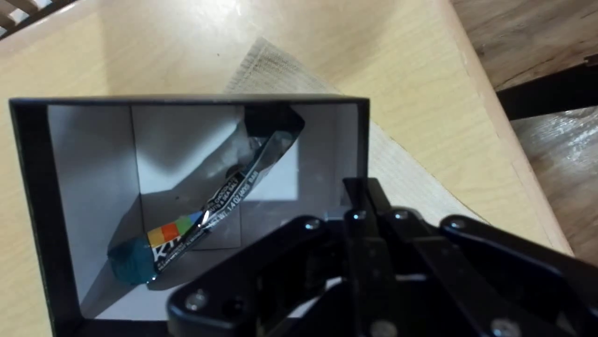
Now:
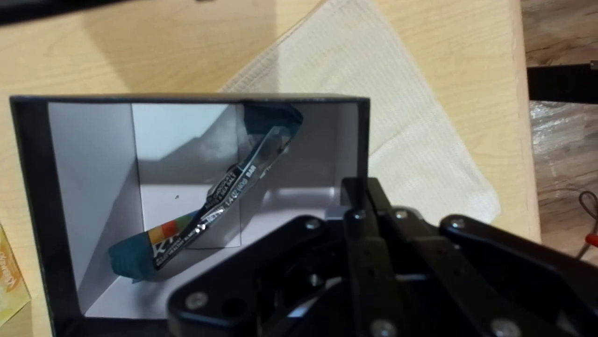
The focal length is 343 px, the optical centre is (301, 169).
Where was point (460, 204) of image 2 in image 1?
hidden
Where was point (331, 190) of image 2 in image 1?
hidden
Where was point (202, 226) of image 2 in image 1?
moved
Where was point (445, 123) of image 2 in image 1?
[409, 163]
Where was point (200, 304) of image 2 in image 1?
on the gripper
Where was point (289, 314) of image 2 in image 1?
on the gripper
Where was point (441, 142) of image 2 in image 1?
[411, 185]
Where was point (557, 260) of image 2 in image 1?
on the gripper
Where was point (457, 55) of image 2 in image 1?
[401, 86]
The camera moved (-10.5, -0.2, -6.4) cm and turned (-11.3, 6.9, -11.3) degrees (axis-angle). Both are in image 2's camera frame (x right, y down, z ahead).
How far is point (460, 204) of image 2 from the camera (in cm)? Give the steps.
Same point in image 1: hidden, so can't triangulate
Estimated depth ≈ 46.4 cm
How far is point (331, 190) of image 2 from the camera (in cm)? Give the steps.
Same point in image 1: hidden, so can't triangulate
Estimated depth ≈ 26.9 cm
